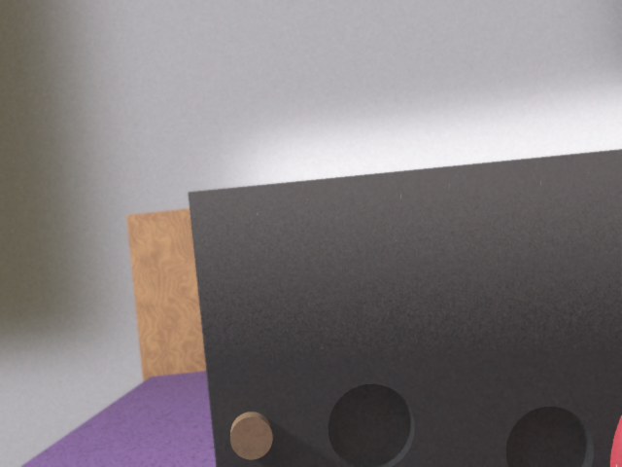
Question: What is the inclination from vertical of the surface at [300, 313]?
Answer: 0°

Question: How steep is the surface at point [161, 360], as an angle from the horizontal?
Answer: 90°

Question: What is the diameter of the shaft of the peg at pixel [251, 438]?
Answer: 15 mm

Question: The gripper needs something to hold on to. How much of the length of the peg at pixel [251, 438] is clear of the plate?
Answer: 12 mm

